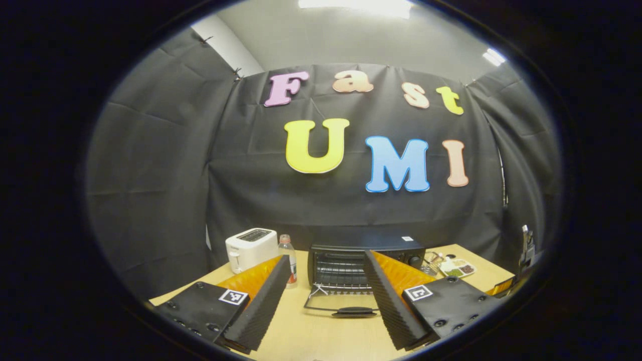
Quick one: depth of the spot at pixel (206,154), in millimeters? 802
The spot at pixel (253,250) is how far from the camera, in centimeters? 46.3
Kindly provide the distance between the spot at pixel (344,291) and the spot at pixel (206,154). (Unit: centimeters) 107.1
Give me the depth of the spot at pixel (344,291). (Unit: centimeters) 41.3
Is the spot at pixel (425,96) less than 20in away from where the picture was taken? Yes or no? no
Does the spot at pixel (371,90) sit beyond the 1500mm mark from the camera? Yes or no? no
